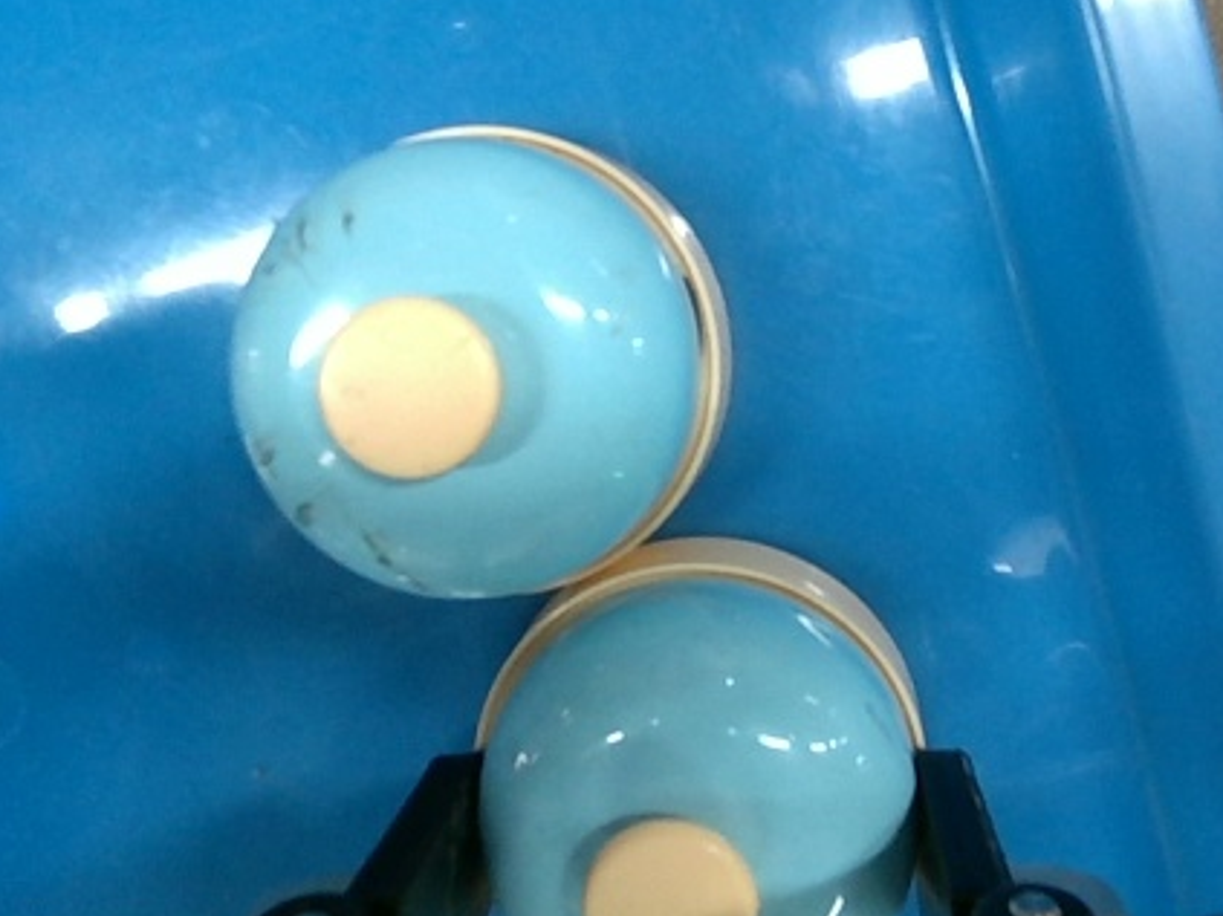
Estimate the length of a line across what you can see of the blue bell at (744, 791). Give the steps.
Actual size ~ 5.3 cm
Opposite edges: (481, 791), (912, 791)
Size in the image = 912 - 481 = 431 px
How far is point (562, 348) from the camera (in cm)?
12.1
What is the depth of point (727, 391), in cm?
15.9
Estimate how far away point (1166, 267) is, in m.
0.13
